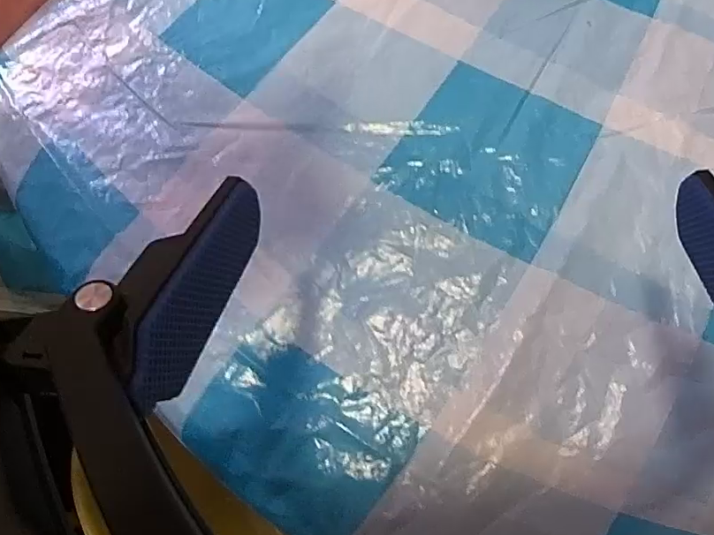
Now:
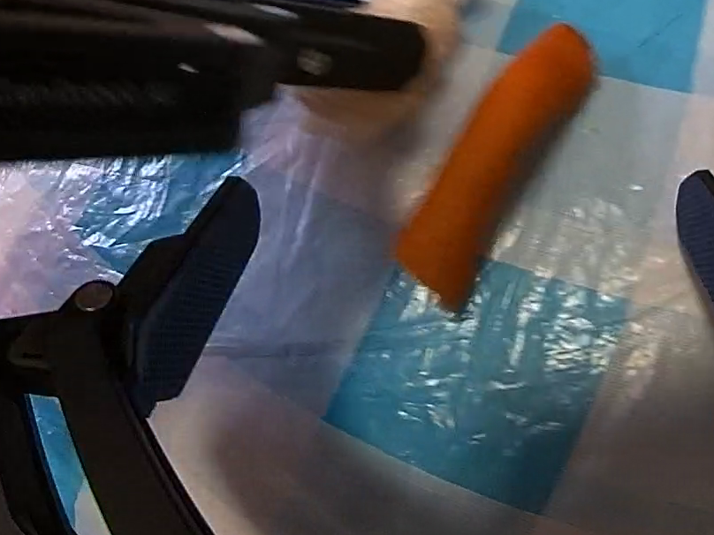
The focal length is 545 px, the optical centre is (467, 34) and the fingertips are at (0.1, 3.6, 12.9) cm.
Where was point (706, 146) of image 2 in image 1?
[658, 49]
